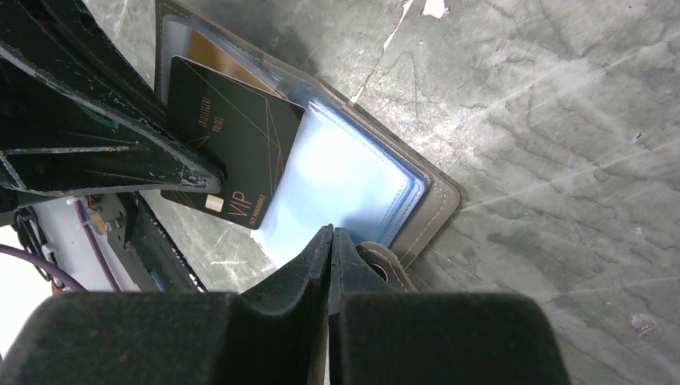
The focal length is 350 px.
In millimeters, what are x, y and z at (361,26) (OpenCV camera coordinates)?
(5, -60, 127)

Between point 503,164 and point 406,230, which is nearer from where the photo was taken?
point 503,164

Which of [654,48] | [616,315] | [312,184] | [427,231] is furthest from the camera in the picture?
[312,184]

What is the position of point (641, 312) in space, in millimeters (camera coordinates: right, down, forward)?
(84, 35, 98)

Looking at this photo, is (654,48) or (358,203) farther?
(358,203)

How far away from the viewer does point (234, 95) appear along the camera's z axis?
14.4cm

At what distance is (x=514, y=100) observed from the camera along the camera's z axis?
10.3 centimetres

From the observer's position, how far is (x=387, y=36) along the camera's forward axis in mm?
122

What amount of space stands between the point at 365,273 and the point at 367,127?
0.064m

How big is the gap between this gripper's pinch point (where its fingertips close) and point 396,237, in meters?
0.027

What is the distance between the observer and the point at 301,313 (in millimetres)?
60

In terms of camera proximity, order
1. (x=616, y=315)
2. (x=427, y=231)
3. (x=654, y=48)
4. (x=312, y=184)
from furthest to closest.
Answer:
(x=312, y=184) → (x=427, y=231) → (x=616, y=315) → (x=654, y=48)

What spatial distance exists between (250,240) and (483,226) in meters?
0.144

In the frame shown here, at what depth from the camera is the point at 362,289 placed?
8.1 cm

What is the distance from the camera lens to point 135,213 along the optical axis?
1.058ft

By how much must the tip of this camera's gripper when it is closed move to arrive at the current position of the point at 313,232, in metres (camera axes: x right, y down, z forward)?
(-0.010, 0.001, 0.018)

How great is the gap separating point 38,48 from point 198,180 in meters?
0.072

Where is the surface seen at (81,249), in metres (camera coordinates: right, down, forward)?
(-0.392, 0.086, 0.510)

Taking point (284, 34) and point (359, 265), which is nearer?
point (359, 265)

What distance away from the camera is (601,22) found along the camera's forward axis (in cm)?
8.6

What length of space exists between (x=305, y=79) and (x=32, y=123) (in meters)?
0.111

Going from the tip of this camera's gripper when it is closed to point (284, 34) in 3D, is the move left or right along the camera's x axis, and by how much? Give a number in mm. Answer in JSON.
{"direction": "left", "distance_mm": 21}

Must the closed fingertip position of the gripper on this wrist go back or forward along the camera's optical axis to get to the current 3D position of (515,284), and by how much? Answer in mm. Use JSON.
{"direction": "back", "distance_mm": 31}

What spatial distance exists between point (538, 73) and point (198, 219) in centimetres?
22.9

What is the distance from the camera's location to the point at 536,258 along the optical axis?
112mm

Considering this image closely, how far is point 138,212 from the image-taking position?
0.321 m

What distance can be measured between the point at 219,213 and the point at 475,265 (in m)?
0.129
